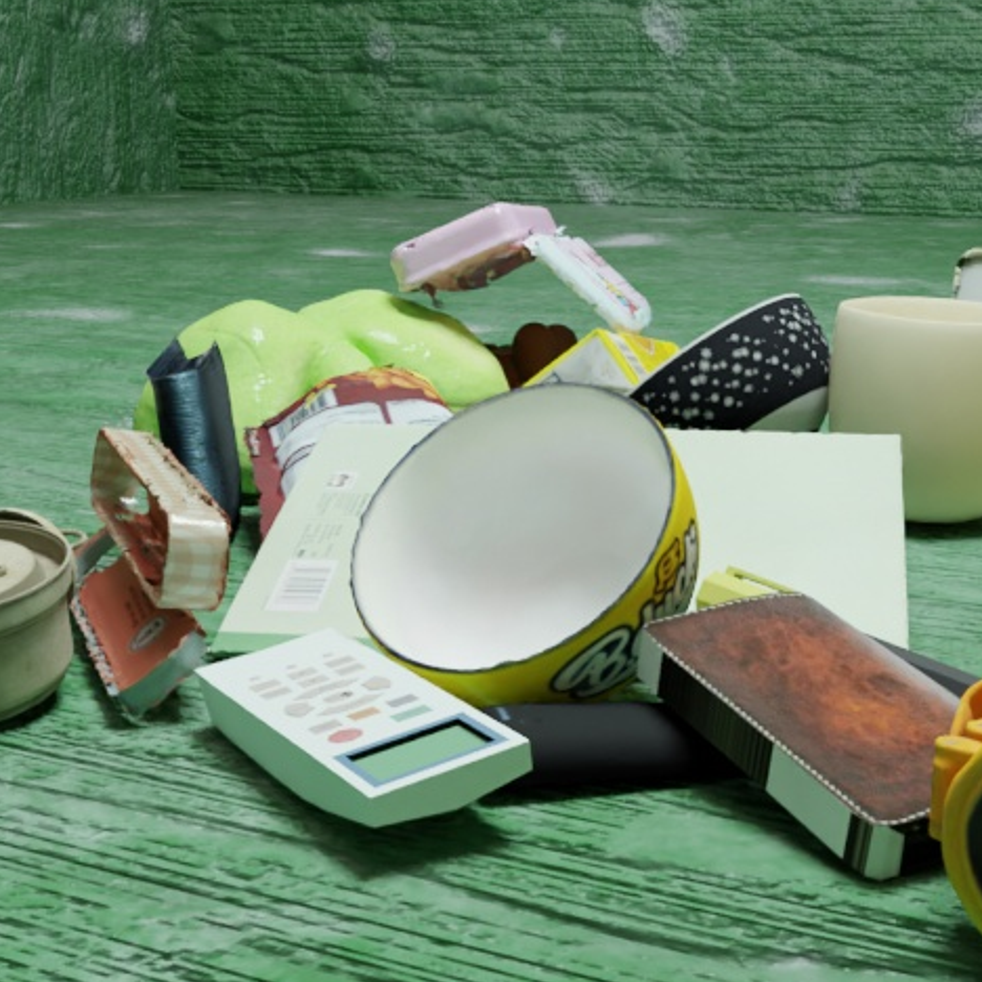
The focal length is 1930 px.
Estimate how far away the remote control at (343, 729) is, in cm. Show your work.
Opposite edges: (197, 672), (531, 767)
Actual size across the view ≈ 10.5 cm
Size in the image = √((531 − 197)² + (767 − 672)²) = 347 px
Depth = focal length × actual size / size in the image = 1930 × 10.5 / 347 = 58.4 cm
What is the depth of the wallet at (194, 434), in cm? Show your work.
Opposite edges: (199, 356), (230, 530)
Actual size across the view ≈ 7.9 cm
Size in the image = √((230 − 199)² + (530 − 356)²) = 177 px
Depth = focal length × actual size / size in the image = 1930 × 7.9 / 177 = 86.1 cm
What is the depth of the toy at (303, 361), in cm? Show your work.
Opposite edges: (235, 439), (500, 363)
Actual size across the view ≈ 14.6 cm
Size in the image = √((500 − 235)² + (439 − 363)²) = 276 px
Depth = focal length × actual size / size in the image = 1930 × 14.6 / 276 = 102.1 cm
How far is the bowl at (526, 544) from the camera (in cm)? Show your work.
Opposite edges: (352, 546), (700, 546)
Actual size across the view ≈ 11.7 cm
Size in the image = 700 − 352 = 348 px
Depth = focal length × actual size / size in the image = 1930 × 11.7 / 348 = 64.9 cm
